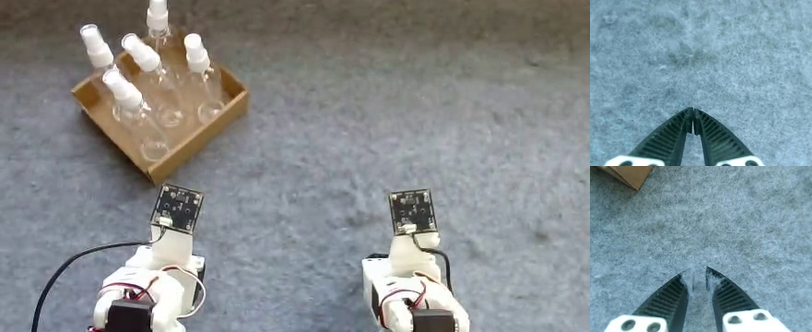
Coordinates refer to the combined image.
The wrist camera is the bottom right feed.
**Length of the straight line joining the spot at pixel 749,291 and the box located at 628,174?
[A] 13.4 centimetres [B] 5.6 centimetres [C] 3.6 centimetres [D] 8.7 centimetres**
A

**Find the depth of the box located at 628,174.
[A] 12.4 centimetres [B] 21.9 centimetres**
A

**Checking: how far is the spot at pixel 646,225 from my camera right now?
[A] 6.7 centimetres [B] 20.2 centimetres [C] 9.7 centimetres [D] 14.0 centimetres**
D

